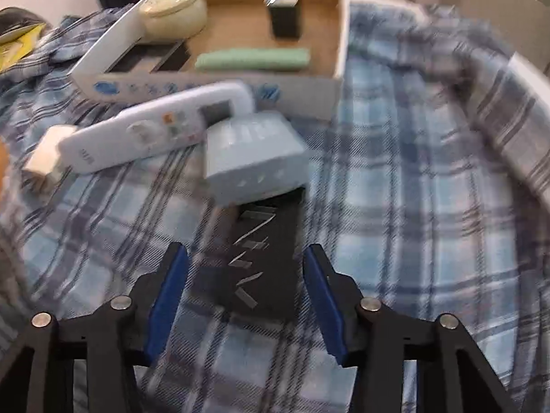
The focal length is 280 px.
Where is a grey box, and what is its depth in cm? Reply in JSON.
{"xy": [257, 157], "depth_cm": 13.0}
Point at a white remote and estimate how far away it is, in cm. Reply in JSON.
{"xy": [170, 122], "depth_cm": 17.2}
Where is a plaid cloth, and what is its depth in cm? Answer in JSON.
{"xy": [447, 194], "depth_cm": 13.7}
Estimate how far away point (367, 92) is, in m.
0.192
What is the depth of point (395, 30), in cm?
20.6
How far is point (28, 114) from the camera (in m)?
0.282
